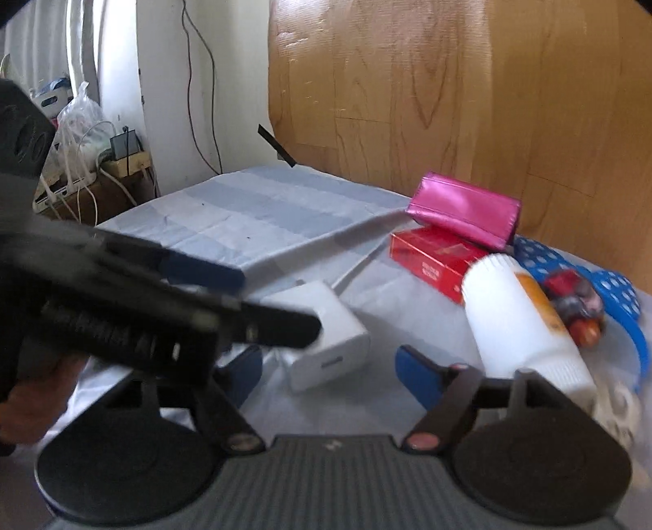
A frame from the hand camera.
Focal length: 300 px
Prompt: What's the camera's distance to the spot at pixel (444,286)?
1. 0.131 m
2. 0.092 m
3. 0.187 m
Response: 3

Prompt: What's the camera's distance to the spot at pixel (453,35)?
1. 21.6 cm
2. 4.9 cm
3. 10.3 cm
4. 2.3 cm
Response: 1

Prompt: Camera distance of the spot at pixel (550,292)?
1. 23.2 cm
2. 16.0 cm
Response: 2

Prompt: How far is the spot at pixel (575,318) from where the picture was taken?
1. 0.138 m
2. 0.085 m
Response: 1

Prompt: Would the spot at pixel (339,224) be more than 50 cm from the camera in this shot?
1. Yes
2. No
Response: 2

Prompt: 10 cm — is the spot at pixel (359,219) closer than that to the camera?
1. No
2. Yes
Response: 1

